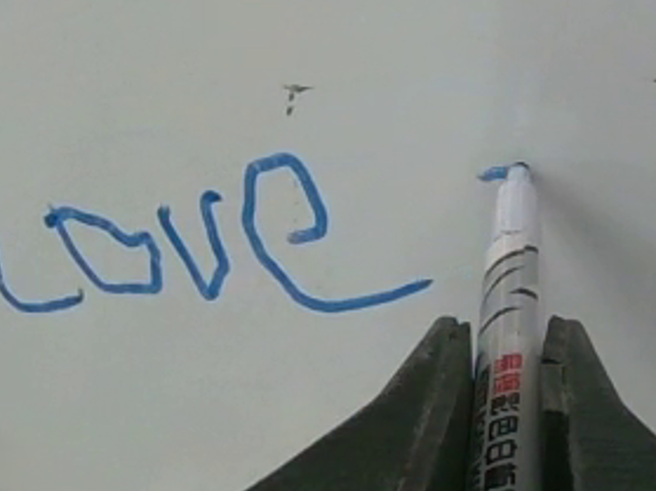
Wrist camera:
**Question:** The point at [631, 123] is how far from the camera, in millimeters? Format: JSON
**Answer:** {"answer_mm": 184}

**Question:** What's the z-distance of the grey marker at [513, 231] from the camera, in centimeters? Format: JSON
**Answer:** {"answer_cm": 17.0}

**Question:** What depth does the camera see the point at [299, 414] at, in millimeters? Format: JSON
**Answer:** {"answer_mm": 239}

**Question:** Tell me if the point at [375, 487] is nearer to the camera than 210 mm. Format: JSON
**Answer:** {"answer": true}

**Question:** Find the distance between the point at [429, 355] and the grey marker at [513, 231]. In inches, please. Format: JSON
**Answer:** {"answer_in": 1.9}

